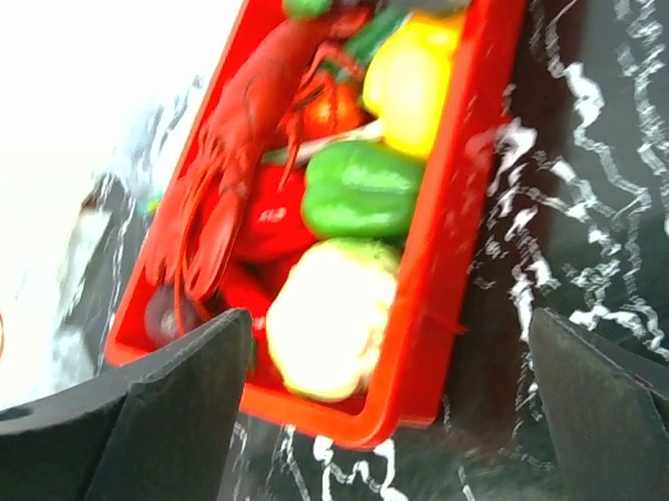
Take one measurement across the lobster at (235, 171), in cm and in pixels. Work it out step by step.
True size ≈ 27.1 cm
Edge pixels: (165, 283), (338, 10)
Size in the image = √((338 − 165)² + (283 − 10)²) = 323 px
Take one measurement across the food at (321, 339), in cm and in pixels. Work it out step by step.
True size ≈ 9.3 cm
Edge pixels: (307, 396), (348, 239)
Size in the image = √((348 − 307)² + (396 − 239)²) = 162 px
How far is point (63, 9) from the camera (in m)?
0.60
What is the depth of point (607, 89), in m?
0.32
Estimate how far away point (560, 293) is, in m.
0.29
